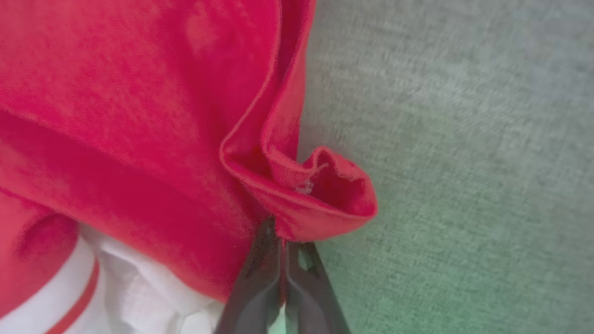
Could you estimate how far point (431, 266) is from the camera (cm)? Digits only.
10.2
Please tell me the depth of point (509, 172) as seen from the camera. In cm, please. Digits only.
9.8
please estimate depth for point (447, 238)
In cm, please. Digits only.
10.1
How far from point (509, 172) is point (214, 35) (cm)? Digits only.
9.5
How far is point (577, 183) from me, looking through this camera (cm)? Digits only.
9.6
the depth at point (214, 35) (cm)? Digits only.
9.6
How far does point (431, 266) sit from point (550, 303) (cm)? Digits only.
3.8
